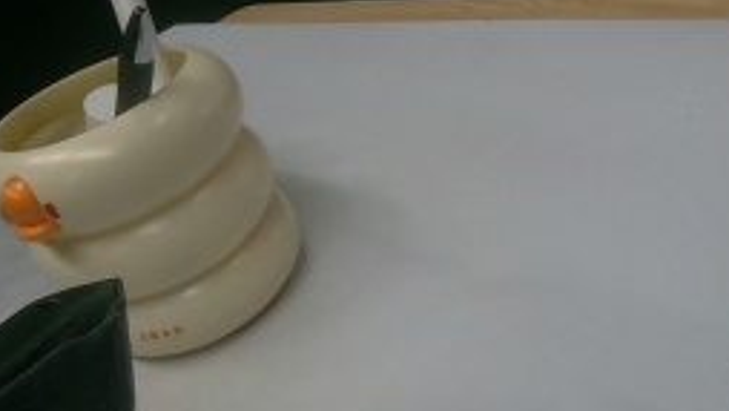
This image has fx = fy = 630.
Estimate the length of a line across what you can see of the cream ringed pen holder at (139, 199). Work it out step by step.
True size ≈ 12.7 cm
Opposite edges: (77, 75), (210, 340)
Size in pixels = √((210 − 77)² + (340 − 75)²) = 297 px
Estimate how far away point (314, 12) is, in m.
0.637
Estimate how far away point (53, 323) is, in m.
0.071
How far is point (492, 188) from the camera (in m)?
0.286
